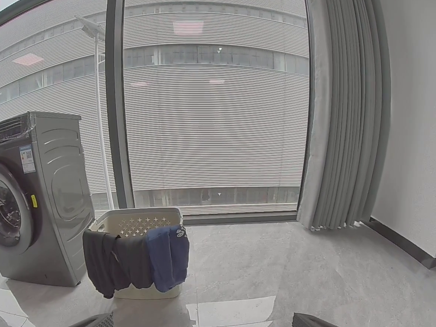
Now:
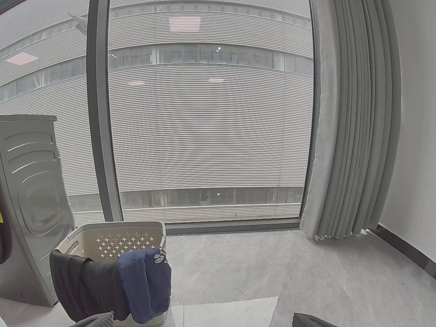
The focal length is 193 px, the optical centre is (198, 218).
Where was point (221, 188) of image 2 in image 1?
[226, 183]
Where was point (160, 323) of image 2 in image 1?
[176, 295]
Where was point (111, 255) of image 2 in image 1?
[134, 235]
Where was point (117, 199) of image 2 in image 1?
[130, 193]
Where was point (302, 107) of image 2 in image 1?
[299, 107]
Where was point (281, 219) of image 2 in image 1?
[280, 211]
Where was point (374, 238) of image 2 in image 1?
[367, 229]
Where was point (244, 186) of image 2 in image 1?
[246, 181]
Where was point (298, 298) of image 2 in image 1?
[295, 277]
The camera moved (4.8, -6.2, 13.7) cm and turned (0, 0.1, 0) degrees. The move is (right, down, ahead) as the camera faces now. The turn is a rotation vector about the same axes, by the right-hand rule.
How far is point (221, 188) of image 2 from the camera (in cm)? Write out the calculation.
Same point in image 1: (226, 183)
Lens distortion: small
Corrected for the turn = (226, 183) rotated by (0, -0.1, 0) degrees = (226, 183)
Shift in x = 226 - 221 = 5 px, too small to triangulate
Depth ≈ 138.2 cm
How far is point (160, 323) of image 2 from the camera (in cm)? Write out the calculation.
Same point in image 1: (176, 295)
Lens distortion: too large to triangulate
Depth ≈ 70.3 cm
